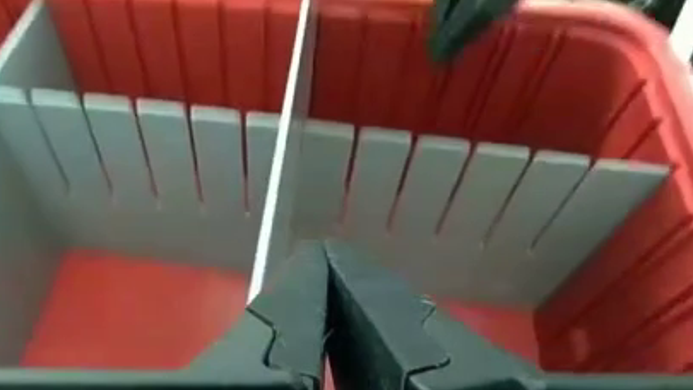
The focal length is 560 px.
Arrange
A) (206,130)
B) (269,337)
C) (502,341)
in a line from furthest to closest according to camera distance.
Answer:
(502,341)
(206,130)
(269,337)

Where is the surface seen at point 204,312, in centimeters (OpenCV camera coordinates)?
(-10.6, 8.7, 40.7)

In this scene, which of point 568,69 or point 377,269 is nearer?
point 377,269

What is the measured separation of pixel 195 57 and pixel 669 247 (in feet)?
0.973

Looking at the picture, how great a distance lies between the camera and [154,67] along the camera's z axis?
1.227 feet

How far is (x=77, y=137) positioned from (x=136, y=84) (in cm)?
9.1

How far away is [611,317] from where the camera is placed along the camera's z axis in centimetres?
33.9

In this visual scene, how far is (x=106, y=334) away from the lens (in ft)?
1.273

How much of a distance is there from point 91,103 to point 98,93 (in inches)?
4.52

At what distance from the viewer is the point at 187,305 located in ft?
1.339

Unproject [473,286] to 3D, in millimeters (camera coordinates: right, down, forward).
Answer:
(88, 64, 409)

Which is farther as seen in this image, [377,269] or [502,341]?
[502,341]

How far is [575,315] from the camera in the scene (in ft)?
1.233

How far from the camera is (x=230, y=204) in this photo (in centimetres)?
34.9

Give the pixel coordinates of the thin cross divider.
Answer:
(269,242)

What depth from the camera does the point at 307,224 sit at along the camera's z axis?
0.365 m

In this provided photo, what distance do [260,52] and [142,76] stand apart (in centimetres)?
9.2

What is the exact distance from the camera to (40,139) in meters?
0.310
